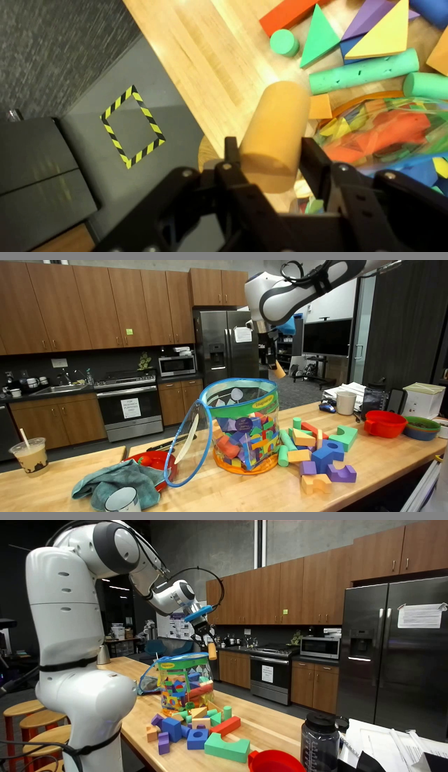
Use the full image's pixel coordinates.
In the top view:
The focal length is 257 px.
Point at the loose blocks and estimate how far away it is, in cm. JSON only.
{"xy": [385, 40], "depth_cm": 35.5}
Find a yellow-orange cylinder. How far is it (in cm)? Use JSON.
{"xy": [280, 118], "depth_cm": 16.1}
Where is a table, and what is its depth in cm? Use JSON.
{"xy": [210, 66], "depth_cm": 55.1}
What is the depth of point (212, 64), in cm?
54.9
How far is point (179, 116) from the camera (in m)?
1.87
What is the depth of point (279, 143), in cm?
14.6
